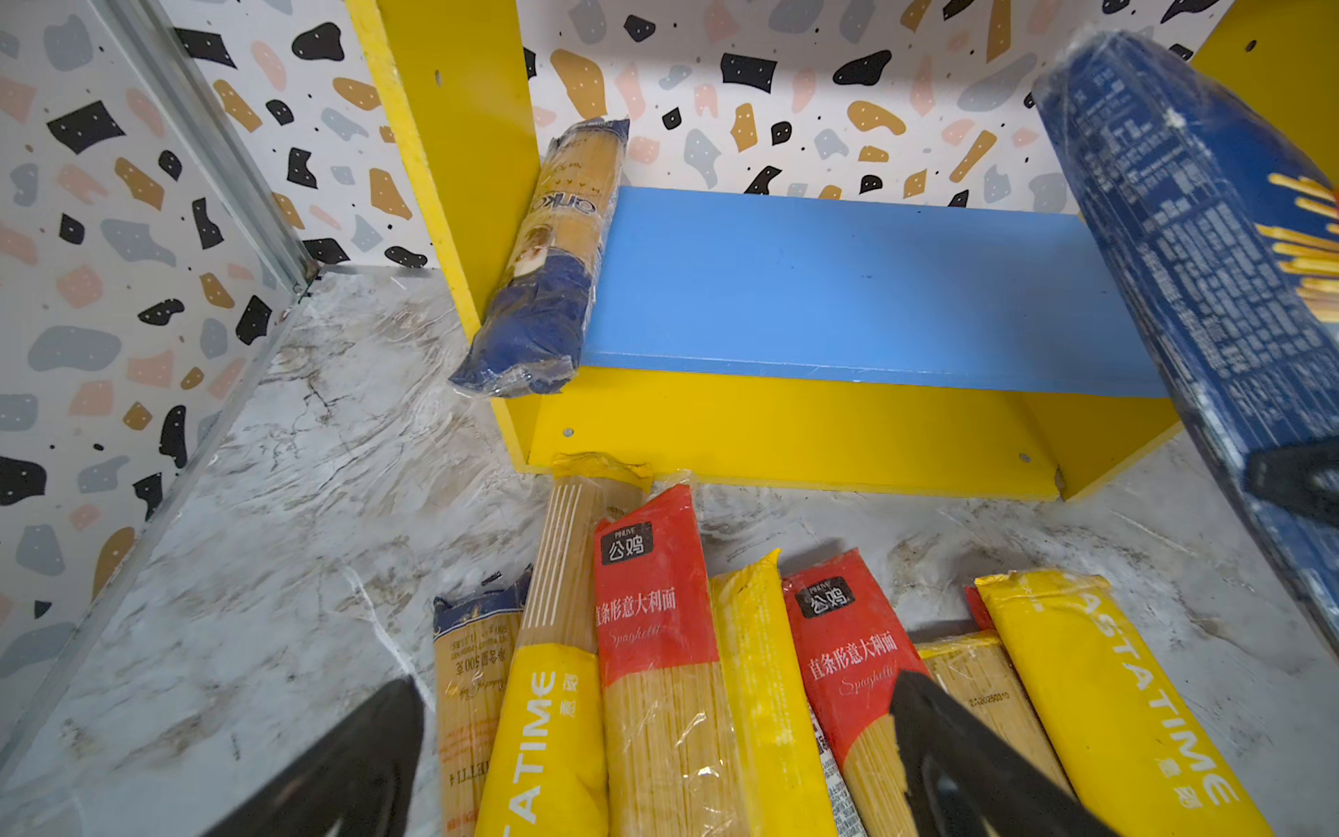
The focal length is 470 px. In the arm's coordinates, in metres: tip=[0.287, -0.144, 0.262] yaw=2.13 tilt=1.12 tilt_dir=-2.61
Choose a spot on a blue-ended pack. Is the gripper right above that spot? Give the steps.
Blue-ended pack: at (1206, 204)
Going straight down, the gripper lands at: (634, 783)
Offset right in the picture ~ 0.197 m
Offset up in the picture ~ 0.148 m
Picture right, in the arm's axes = (cos(yaw), sin(yaw)) = (cos(2.13), sin(2.13)) = (-0.531, 0.848)
Picture up, in the arm's axes = (-sin(yaw), cos(yaw)) = (-0.848, -0.531)
Move = offset right * picture right + offset up * picture up = 0.197 * (-0.531, 0.848) + 0.148 * (-0.848, -0.531) = (-0.230, 0.088) m
Target = tip + move = (0.287, -0.144) + (-0.230, 0.088) = (0.057, -0.056) m
Distance to move = sqrt((-0.230)**2 + 0.088**2) = 0.246 m
Lined up (within 0.02 m)? 0.246 >= 0.02, so no
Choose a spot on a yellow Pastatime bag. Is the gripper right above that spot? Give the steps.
Yellow Pastatime bag: at (1151, 774)
Going straight down, the gripper lands at: (634, 783)
Offset right in the picture ~ 0.293 m
Offset up in the picture ~ 0.002 m
Picture right, in the arm's axes = (cos(yaw), sin(yaw)) = (cos(2.13), sin(2.13)) = (-0.531, 0.848)
Picture up, in the arm's axes = (-sin(yaw), cos(yaw)) = (-0.848, -0.531)
Move = offset right * picture right + offset up * picture up = 0.293 * (-0.531, 0.848) + 0.002 * (-0.848, -0.531) = (-0.157, 0.247) m
Target = tip + move = (0.287, -0.144) + (-0.157, 0.247) = (0.130, 0.103) m
Distance to move = sqrt((-0.157)**2 + 0.247**2) = 0.293 m
Lined up (within 0.02 m)? 0.293 >= 0.02, so no
